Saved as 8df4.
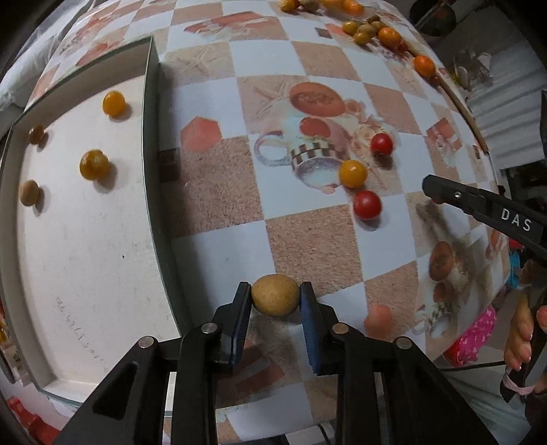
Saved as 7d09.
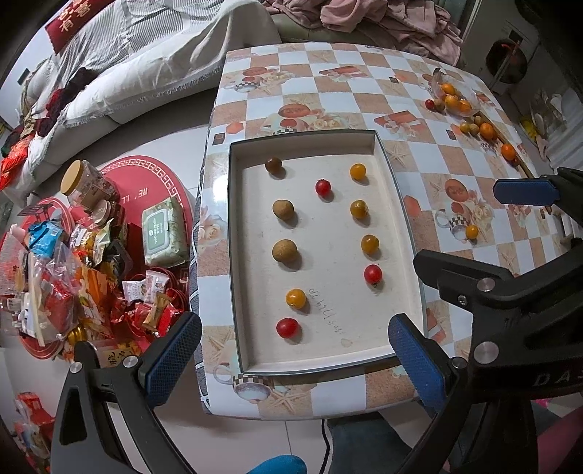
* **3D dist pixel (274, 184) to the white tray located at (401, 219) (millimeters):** 173
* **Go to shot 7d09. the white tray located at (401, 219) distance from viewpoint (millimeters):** 256
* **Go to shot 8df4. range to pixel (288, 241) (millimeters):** 143
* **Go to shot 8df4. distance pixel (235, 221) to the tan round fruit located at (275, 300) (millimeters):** 59
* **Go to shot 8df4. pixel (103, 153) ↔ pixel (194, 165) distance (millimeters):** 83
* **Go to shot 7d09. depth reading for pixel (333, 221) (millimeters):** 277
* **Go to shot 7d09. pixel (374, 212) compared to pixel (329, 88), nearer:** pixel (374, 212)
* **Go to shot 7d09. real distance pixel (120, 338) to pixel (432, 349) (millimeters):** 627
